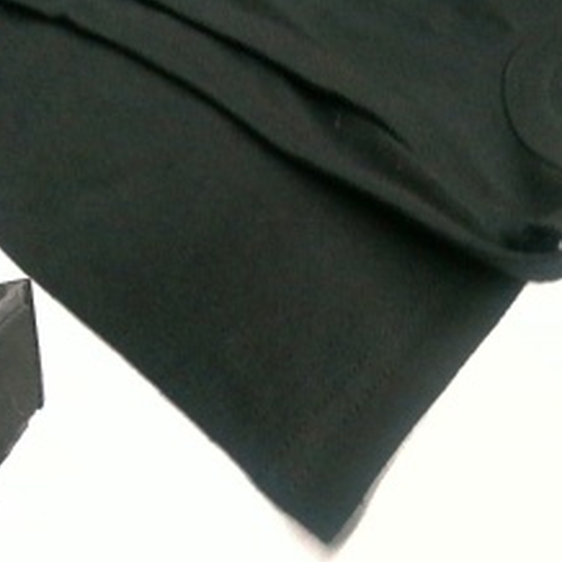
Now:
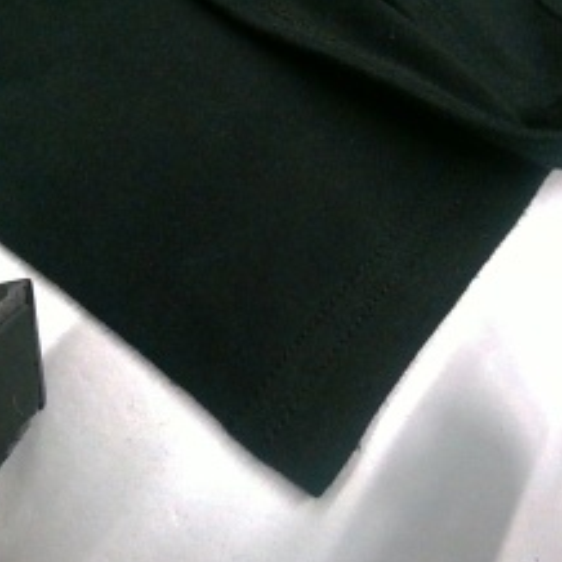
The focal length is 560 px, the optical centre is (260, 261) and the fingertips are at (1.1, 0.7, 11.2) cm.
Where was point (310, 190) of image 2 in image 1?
[328, 287]
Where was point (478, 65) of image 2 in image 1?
[468, 194]
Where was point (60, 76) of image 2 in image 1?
[131, 184]
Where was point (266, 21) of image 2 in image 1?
[298, 149]
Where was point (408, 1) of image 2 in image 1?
[413, 138]
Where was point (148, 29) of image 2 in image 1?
[203, 150]
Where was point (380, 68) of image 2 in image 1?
[388, 192]
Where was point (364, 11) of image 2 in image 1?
[377, 145]
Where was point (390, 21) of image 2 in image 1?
[397, 154]
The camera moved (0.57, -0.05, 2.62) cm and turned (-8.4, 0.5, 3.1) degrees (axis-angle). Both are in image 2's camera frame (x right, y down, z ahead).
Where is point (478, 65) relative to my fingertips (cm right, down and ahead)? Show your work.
Same point in image 1: (468, 194)
Lens distortion: small
Without the rotation = (468, 194) rotated by (8.4, -0.5, -3.1) degrees = (462, 98)
Disparity in y = 98 - 65 = 33 px
Pixels from centre = 98 - 261 = -163 px
Depth = (focal length * move down - pixels from centre * move ahead) / disparity = (560 * (-0.05) - (-163) * 2.62) / 33 = (-28 - (-427.06)) / 33 = 399.06 / 33 = 12.1 cm
Right of the camera = (x - centre x) * depth / focal length = (478 - 260) * 12.1 / 560 = 4.7 cm
Down from the camera = (y - centre y) * depth / focal length = (65 - 261) * 12.1 / 560 = -4.2 cm
From the fingertips = (right, down, depth) - fingertips = (4.7, -4.2, 12.1) - (1.1, 0.7, 11.2) = (3.6, -4.9, 0.9) cm
Would closing now pinch that exact spot? no
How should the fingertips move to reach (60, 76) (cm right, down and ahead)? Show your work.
Same point in image 1: (131, 184)
Lens distortion: small
Without the rotation = (131, 184) rotated by (8.4, -0.5, -3.1) degrees = (115, 105)
Disparity in x = 115 - 60 = 55 px
Pixels from centre = 115 - 260 = -145 px
Depth = (focal length * move right - pixels from centre * move ahead) / disparity = (560 * 0.57 - (-145) * 2.62) / 55 = (319.2 - (-379.9)) / 55 = 699.1 / 55 = 12.7 cm
Right of the camera = (x - centre x) * depth / focal length = (60 - 260) * 12.7 / 560 = -4.5 cm
Down from the camera = (y - centre y) * depth / focal length = (76 - 261) * 12.7 / 560 = -4.2 cm
From the fingertips = (right, down, depth) - fingertips = (-4.5, -4.2, 12.7) - (1.1, 0.7, 11.2) = (-5.6, -4.9, 1.5) cm
Would closing now pinch that exact spot? no
